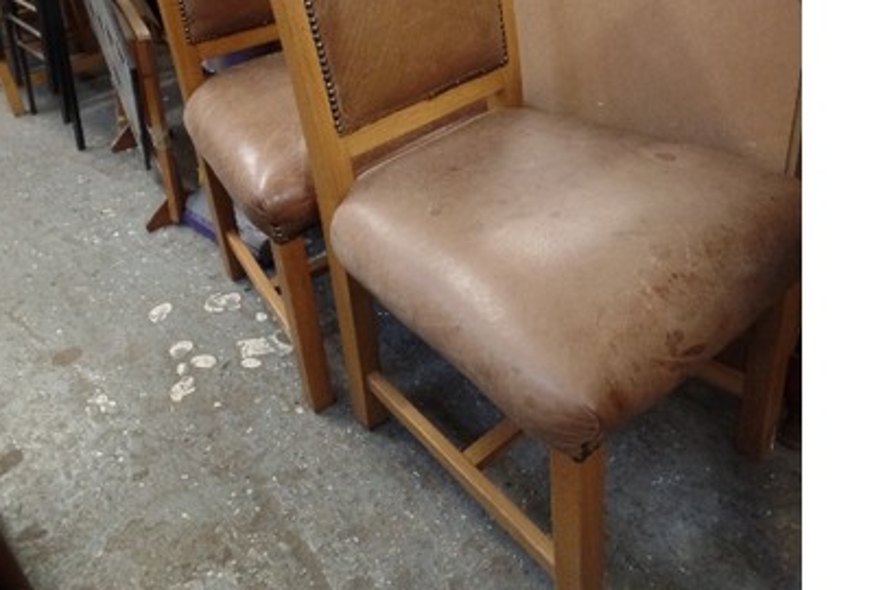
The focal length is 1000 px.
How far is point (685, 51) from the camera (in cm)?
135.4
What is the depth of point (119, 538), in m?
1.414
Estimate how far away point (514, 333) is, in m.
0.980
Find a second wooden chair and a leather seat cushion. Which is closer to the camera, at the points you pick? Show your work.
Second wooden chair: at (213, 20), depth ≈ 167.8 cm
Leather seat cushion: at (571, 263), depth ≈ 101.8 cm
Comparison: 101.8 < 167.8
Closer: leather seat cushion
